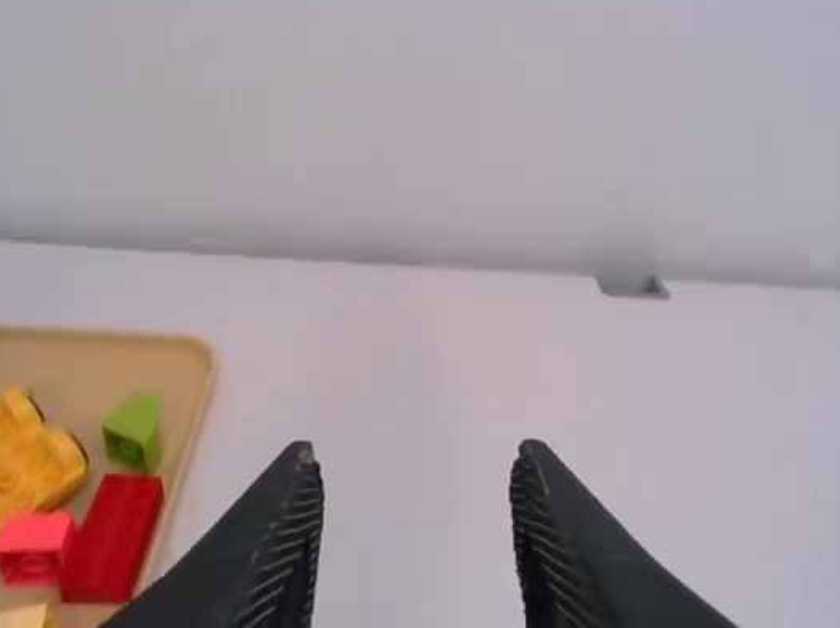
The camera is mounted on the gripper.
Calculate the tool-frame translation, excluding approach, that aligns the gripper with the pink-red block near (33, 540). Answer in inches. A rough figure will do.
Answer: Shift 7in left and 8in down.
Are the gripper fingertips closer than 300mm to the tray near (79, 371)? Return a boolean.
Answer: False
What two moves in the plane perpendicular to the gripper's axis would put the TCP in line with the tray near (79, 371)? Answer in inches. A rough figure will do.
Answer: Go 9in left and 8in down.
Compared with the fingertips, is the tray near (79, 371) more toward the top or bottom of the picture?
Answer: The tray near (79, 371) is nearer the top of the picture than the fingertips.
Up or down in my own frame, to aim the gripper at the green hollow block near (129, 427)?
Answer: Move the gripper down.
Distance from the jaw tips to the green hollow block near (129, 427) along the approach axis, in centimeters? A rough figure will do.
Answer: Approximately 22cm.
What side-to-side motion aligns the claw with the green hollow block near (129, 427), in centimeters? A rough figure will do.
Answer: Best guess: 17cm left.
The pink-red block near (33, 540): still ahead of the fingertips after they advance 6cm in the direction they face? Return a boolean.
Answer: True
